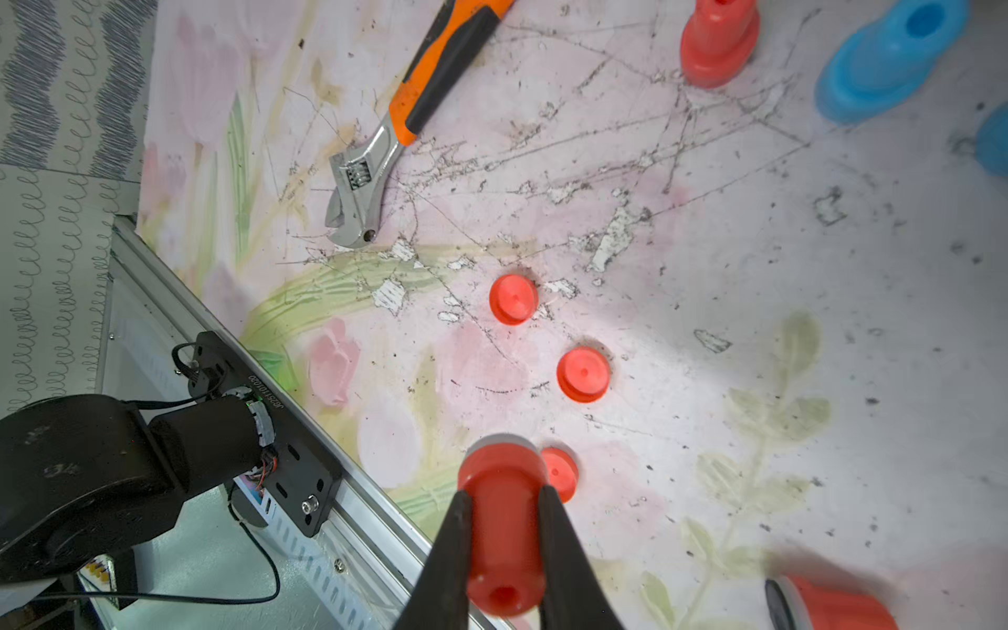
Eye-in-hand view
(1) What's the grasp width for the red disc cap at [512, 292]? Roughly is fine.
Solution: about 3 centimetres
